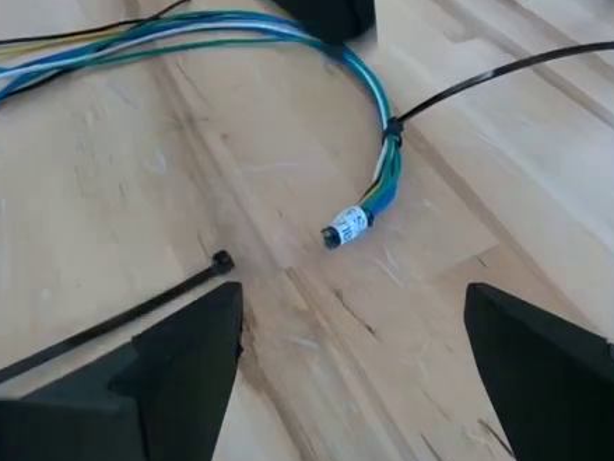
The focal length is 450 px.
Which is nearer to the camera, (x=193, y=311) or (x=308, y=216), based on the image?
(x=193, y=311)

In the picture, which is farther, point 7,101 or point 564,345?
point 7,101

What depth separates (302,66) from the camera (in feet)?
0.903

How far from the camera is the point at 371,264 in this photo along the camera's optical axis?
192 millimetres

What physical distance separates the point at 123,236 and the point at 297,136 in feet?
0.326

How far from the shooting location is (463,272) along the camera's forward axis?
191mm

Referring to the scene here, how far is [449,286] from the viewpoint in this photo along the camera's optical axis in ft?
0.614

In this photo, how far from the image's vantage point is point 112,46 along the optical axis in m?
0.275

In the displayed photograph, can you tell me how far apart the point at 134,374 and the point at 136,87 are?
0.757 ft

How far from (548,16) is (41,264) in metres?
0.369

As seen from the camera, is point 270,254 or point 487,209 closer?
point 270,254

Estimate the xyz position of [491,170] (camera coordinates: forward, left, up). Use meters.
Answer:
(0.230, -0.095, 0.031)

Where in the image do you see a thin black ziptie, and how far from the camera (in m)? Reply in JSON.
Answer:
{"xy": [529, 63], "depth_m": 0.290}

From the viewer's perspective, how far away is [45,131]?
23.1 centimetres

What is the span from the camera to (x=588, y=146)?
0.245 m

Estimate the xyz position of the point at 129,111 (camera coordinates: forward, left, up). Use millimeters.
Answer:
(243, 95, 64)

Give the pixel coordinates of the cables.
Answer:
(157, 35)

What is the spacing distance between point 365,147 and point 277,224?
6.8cm

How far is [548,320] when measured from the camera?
0.081 m
